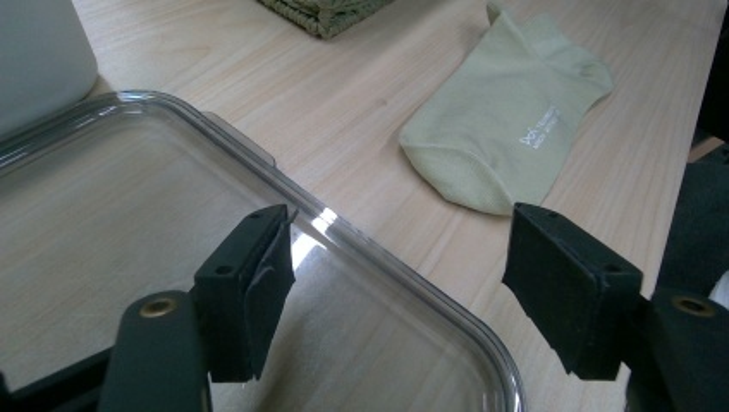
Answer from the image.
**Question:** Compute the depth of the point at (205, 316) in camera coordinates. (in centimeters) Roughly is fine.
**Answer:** That's 7 centimeters.

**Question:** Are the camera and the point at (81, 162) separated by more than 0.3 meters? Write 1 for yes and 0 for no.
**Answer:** 0

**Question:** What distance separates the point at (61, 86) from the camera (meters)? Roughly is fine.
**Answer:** Its depth is about 0.15 meters.

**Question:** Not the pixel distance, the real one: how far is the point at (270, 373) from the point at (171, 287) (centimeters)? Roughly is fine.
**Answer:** They're about 4 centimeters apart.

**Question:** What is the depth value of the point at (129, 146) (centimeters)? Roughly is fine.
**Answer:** That's 15 centimeters.

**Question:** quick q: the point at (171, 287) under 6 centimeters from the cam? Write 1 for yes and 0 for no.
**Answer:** 0

